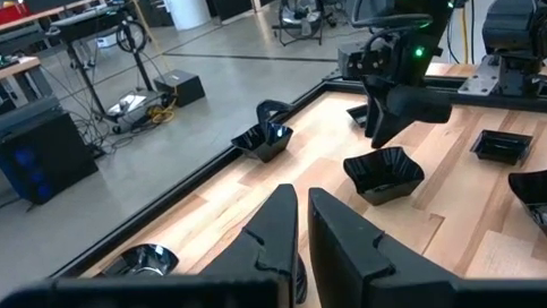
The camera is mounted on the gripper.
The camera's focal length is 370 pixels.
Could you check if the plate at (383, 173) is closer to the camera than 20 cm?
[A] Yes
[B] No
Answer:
B
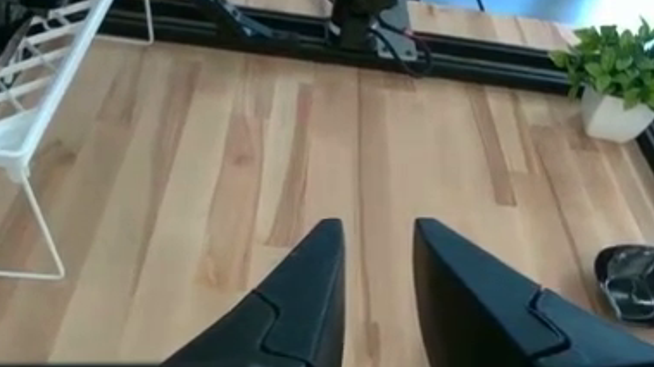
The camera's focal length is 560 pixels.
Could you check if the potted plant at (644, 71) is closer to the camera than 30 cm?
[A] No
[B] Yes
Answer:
A
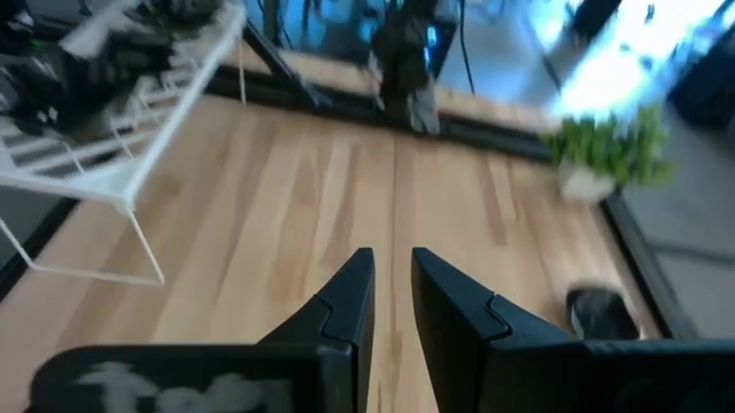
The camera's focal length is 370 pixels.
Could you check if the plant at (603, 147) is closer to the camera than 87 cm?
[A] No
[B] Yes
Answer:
B
